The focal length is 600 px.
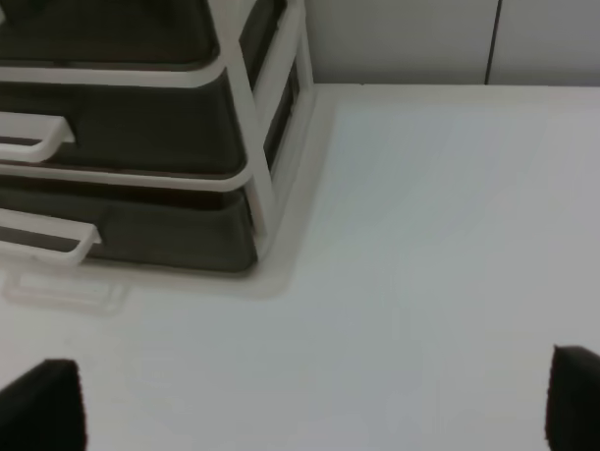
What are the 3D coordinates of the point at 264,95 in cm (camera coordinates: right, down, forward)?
(-2.7, -9.8, 45.4)

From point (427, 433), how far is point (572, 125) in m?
0.329

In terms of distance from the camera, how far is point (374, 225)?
51.2cm

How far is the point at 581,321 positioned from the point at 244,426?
255 mm

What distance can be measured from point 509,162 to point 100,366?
1.262 feet

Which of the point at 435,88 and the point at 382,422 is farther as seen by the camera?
the point at 435,88

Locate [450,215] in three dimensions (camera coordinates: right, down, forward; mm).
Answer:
(128, -8, 511)

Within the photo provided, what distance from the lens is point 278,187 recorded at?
52.6 cm

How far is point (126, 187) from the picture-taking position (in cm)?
43.9

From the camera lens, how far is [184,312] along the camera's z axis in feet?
1.547

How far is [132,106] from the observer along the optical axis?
37.9 centimetres

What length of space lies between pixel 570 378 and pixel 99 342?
417mm

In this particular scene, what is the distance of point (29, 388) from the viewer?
0.102 metres

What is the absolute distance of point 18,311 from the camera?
1.586 ft

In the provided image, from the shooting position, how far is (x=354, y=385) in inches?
16.75

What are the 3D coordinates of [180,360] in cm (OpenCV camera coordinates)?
(-8.9, 10.0, 44.7)

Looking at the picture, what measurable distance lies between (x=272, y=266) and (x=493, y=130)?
25.1 centimetres

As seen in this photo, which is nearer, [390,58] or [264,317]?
[264,317]

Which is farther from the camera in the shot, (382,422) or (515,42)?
(515,42)

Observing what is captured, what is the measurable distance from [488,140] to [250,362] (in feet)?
0.989

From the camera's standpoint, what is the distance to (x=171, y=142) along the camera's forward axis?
15.70 inches
